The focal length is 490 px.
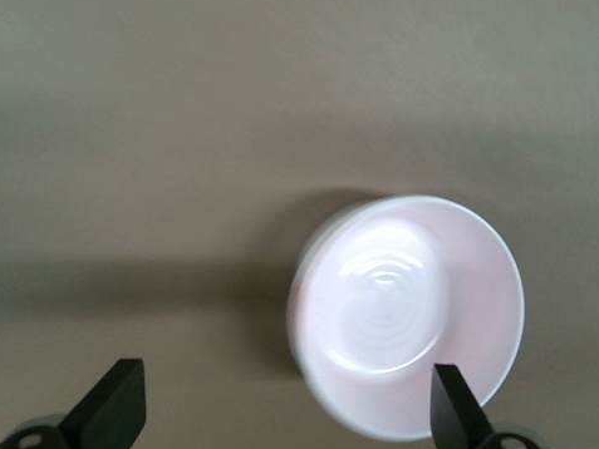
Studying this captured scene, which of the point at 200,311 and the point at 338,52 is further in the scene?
the point at 200,311

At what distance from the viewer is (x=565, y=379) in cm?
32.8

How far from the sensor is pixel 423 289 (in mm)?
268

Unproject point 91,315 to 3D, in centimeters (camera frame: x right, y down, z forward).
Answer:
(-11.2, 4.9, 26.8)

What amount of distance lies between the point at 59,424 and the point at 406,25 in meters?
0.234

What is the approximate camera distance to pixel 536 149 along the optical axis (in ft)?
0.929

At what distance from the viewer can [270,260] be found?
27.4 cm

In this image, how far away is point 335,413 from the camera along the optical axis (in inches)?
9.49

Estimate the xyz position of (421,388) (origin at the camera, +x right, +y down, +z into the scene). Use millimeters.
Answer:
(67, 90, 267)

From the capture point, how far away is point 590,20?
269 mm

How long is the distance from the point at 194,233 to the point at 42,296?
3.35 inches

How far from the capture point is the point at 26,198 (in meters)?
0.248

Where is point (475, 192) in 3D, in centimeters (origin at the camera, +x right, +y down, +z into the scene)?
(10.4, -1.9, 28.3)

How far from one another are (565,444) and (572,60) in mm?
264

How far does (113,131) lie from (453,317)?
8.16 inches

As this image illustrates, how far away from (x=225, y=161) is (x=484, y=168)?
14.9 cm

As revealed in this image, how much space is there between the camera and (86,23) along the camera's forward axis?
0.758 feet

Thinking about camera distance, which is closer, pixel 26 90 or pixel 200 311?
pixel 26 90

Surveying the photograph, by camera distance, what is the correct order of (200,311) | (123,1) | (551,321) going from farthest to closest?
(551,321), (200,311), (123,1)

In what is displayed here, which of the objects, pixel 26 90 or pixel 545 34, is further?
pixel 545 34

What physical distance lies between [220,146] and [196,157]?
0.045 feet

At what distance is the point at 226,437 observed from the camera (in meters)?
0.298

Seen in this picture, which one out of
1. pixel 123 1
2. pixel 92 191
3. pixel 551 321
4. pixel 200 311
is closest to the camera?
pixel 123 1
